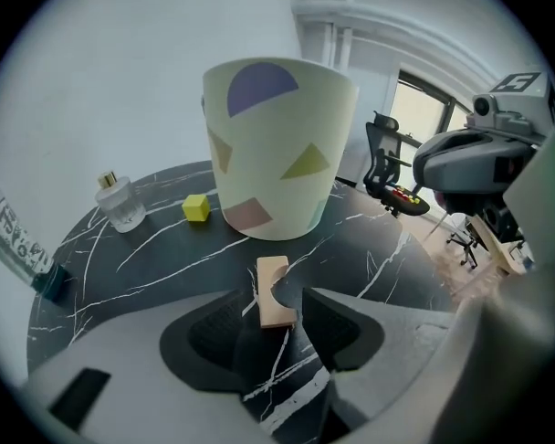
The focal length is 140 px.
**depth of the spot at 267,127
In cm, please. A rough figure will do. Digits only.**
9

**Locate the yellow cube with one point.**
195,207

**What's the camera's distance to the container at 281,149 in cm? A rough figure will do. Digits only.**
10

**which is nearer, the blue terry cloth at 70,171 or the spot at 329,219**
Blue terry cloth not found

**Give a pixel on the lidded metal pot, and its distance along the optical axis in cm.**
Lidded metal pot not found

